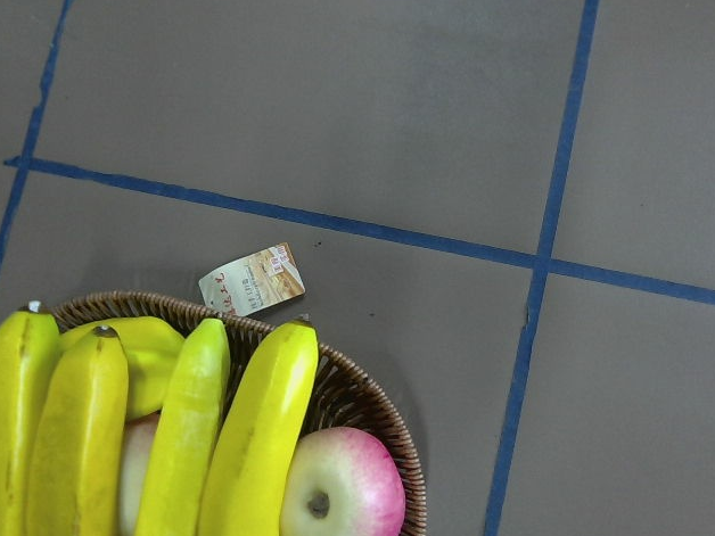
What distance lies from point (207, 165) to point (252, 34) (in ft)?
0.351

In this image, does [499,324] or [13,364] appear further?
[499,324]

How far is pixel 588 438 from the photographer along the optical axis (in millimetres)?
356

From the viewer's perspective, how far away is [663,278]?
1.184 feet

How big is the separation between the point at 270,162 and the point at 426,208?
121mm

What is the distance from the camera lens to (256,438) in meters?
0.273

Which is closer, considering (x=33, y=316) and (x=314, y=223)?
(x=33, y=316)

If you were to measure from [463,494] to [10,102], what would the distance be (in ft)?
1.485

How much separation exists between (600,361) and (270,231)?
24.9 cm

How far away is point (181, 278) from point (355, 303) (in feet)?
0.428

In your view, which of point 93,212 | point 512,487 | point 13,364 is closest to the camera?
point 13,364

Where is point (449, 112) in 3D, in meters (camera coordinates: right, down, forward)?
(0.067, -0.114, 0.385)

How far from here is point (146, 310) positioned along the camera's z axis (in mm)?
351

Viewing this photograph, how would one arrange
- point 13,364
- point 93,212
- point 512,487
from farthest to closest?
point 93,212 → point 512,487 → point 13,364

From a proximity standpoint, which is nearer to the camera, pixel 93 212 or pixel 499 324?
pixel 499 324

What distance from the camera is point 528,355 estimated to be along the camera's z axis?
14.34 inches

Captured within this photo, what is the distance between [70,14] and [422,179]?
0.311 m

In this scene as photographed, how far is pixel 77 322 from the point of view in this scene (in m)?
0.353

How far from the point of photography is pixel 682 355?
1.166ft

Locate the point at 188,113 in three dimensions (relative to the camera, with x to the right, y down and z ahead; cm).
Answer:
(-12.9, -11.8, 40.2)

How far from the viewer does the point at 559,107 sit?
37.8 cm

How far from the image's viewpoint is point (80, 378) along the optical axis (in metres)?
0.278

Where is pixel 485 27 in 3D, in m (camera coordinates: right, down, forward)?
(0.094, -0.177, 0.388)
